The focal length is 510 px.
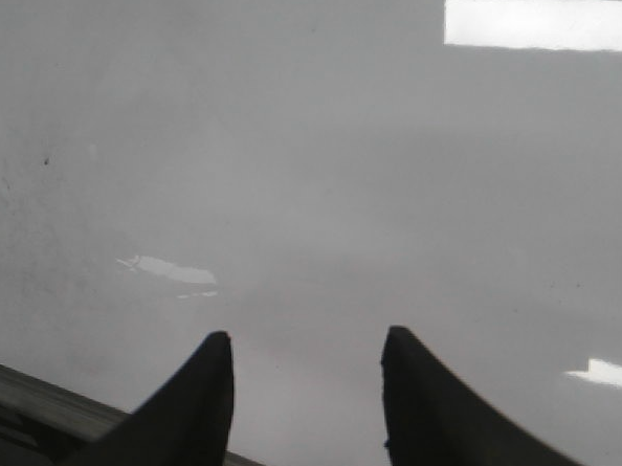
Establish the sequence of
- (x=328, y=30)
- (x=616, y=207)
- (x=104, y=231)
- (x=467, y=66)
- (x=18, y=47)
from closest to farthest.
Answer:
(x=616, y=207), (x=467, y=66), (x=328, y=30), (x=104, y=231), (x=18, y=47)

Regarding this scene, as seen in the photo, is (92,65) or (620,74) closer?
(620,74)

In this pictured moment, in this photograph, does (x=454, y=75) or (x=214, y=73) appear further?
(x=214, y=73)

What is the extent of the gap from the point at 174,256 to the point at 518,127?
0.18m

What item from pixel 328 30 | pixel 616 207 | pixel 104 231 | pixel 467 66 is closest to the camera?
pixel 616 207

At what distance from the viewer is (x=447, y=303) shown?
0.23 metres

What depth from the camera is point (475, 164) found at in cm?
22.7

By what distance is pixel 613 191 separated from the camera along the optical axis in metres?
0.21

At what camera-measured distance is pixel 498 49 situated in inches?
8.93

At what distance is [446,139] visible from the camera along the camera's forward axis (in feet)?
0.76

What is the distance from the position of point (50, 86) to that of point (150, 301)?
145mm

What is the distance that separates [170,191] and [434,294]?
0.485 ft

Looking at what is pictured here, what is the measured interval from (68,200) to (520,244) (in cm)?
24.4

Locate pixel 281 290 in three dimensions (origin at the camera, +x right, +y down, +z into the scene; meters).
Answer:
(-0.015, 0.028, 0.253)

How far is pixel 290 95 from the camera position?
25.6 centimetres

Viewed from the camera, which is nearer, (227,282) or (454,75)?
(454,75)

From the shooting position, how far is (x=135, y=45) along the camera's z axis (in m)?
0.29

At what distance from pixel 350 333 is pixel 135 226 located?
0.13 meters

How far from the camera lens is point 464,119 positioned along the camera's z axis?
0.23 metres

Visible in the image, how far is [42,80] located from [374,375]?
25.8 cm

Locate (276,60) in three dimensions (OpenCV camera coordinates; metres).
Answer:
(-0.017, -0.087, 0.259)

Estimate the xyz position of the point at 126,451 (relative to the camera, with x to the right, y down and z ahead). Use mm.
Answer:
(-25, 29, 69)

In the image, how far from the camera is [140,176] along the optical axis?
283mm
